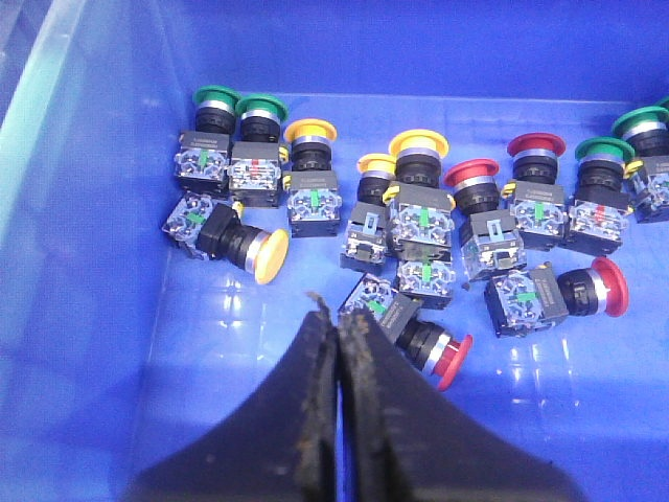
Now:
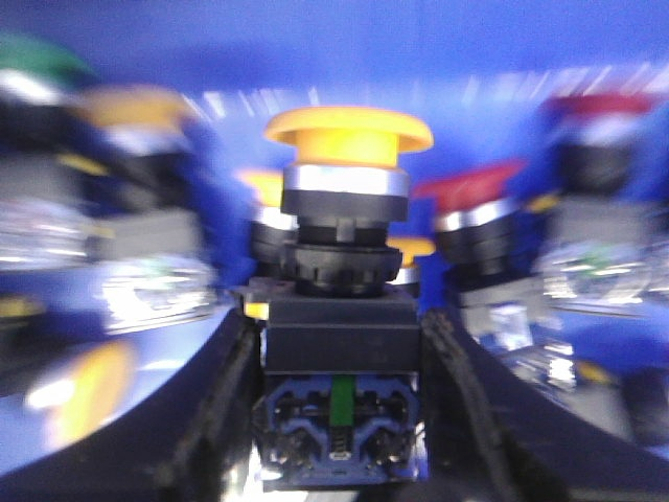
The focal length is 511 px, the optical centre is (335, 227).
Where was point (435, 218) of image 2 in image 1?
[454, 184]
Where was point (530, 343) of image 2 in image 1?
[503, 240]
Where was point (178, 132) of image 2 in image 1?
[329, 138]
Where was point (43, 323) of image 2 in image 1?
[248, 223]
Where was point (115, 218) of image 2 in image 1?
[294, 173]
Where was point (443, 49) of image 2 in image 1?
[457, 123]
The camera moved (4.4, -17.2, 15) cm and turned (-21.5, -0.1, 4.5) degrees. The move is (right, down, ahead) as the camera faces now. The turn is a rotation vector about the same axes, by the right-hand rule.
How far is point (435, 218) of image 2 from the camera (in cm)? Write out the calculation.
In image 1: (454, 184)
Lens distortion: small
With the camera's turn undone = (454, 184) rotated by (21.5, 0.1, -4.5) degrees = (456, -37)
Disparity in y = -37 − 218 = -255 px
Pixels from centre = -37 − 227 = -264 px
Depth = (focal length × move down − pixels from centre × move ahead) ÷ disparity = (511 × (-17.2) − (-264) × 15) ÷ (-255) = (-8789.2 − (-3960)) ÷ (-255) = -4829.2 ÷ (-255) = 18.9 cm
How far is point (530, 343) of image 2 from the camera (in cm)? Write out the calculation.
In image 1: (503, 240)
Lens distortion: small
With the camera's turn undone = (503, 240) rotated by (21.5, 0.1, -4.5) degrees = (508, 26)
Disparity in y = 26 − 343 = -317 px
Pixels from centre = 26 − 227 = -201 px
Depth = (focal length × move down − pixels from centre × move ahead) ÷ disparity = (511 × (-17.2) − (-201) × 15) ÷ (-317) = (-8789.2 − (-3015)) ÷ (-317) = -5774.2 ÷ (-317) = 18.2 cm
